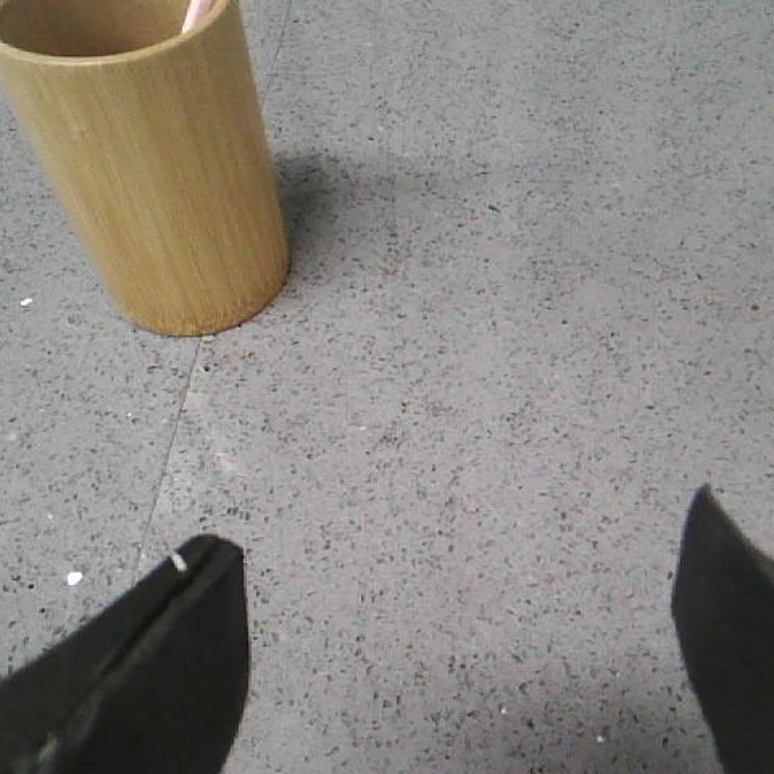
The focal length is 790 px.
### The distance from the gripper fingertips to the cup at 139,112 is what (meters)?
0.195 m

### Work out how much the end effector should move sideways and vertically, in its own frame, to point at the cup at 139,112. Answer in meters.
left: 0.097 m / up: 0.058 m

